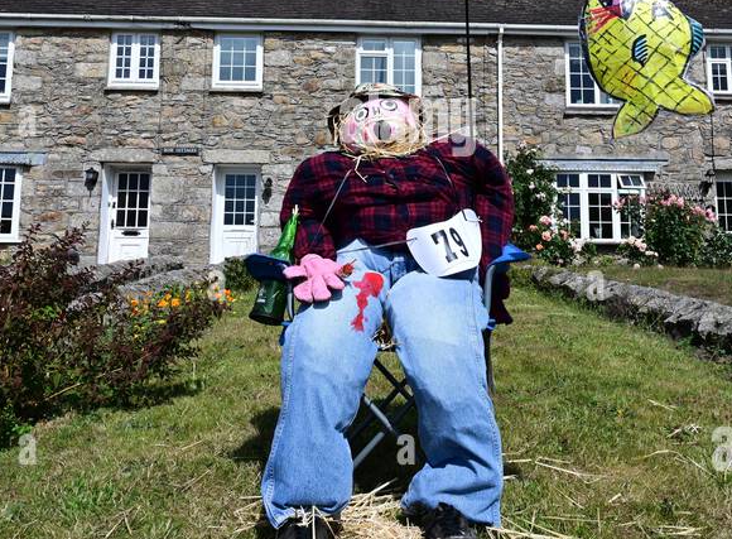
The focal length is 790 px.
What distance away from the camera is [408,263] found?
10.8ft

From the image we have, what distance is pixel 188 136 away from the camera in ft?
54.6

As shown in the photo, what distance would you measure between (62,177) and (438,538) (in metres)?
15.6

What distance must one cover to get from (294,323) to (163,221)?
559 inches

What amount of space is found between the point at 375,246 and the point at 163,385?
2.81 m

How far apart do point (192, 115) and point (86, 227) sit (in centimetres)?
315

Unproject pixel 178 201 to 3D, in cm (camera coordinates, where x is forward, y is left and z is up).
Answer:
(1663, 389, 148)

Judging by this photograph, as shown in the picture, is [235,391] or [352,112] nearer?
[352,112]

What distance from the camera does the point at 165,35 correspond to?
1687 centimetres

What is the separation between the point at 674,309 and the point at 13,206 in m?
13.9

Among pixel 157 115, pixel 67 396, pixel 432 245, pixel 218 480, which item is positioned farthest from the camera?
pixel 157 115

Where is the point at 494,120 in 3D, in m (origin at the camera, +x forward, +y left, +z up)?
(16.84, -2.81, 3.28)

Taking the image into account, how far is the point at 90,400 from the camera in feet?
17.0

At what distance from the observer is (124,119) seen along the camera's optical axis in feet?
54.8

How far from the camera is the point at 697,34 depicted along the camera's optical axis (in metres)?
3.99

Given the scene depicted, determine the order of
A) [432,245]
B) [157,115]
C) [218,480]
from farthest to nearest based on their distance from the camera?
1. [157,115]
2. [218,480]
3. [432,245]

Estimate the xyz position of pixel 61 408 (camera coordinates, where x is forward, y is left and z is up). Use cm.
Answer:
(516, 189, -84)

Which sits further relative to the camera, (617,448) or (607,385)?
(607,385)

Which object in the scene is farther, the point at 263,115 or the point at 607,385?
the point at 263,115

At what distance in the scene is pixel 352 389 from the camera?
2.92 m

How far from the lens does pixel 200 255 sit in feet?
54.3

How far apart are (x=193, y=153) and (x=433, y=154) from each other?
1393 centimetres

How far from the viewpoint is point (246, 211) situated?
17125mm
